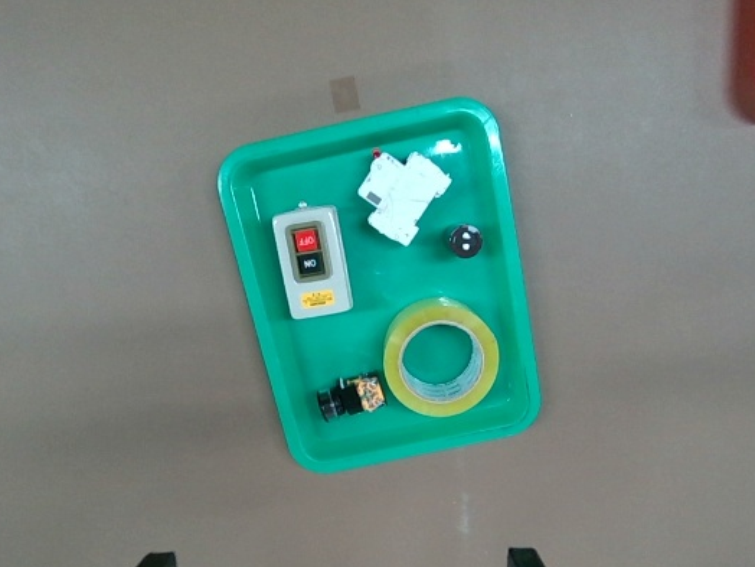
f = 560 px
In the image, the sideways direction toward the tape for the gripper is right.
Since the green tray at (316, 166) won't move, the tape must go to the left in the image to meet it.
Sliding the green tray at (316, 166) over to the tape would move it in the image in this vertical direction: down.
